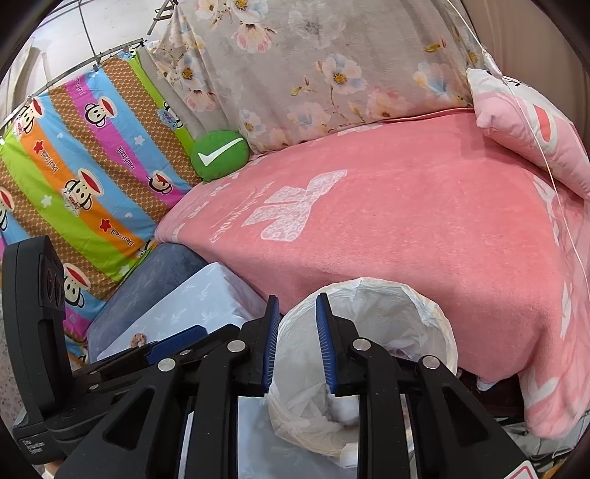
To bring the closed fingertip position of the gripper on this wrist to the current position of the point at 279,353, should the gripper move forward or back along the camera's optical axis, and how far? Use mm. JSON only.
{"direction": "forward", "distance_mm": 174}

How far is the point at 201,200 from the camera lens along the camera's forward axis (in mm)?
1030

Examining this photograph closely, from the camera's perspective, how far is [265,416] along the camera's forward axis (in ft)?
0.787

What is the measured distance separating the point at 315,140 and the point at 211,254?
25.63 inches

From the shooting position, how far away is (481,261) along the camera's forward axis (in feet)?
0.731

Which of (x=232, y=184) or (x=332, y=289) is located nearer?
(x=332, y=289)

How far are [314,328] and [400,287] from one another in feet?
0.510

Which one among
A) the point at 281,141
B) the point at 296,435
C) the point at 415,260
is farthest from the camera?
the point at 281,141

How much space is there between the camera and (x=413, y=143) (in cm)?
50.9

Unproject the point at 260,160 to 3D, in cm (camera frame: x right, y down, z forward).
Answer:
(-18.5, -45.3, 111.1)

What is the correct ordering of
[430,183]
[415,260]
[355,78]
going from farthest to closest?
[355,78]
[430,183]
[415,260]

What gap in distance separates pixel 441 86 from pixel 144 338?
1168 millimetres

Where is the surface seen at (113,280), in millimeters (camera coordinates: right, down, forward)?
(-943, 168, 884)

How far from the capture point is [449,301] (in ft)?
0.783

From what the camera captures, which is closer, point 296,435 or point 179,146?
point 296,435

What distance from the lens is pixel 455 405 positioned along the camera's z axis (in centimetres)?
4.7

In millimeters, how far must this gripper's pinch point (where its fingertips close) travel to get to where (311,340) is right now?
264

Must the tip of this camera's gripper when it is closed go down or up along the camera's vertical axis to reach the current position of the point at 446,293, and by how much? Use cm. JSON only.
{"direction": "down", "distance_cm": 2.2}

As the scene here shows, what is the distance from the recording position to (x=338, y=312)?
355mm

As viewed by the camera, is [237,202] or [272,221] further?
[237,202]

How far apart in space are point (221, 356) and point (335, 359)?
41 millimetres

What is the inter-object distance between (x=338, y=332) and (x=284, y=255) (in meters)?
0.342

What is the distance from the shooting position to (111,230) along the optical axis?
0.860 m

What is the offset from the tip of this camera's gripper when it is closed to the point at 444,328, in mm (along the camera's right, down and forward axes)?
(169, 56, 81)

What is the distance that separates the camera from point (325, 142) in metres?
0.827

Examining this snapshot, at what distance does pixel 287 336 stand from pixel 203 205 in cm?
81.0

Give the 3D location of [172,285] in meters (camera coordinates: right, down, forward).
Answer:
(-0.494, 0.149, 0.803)
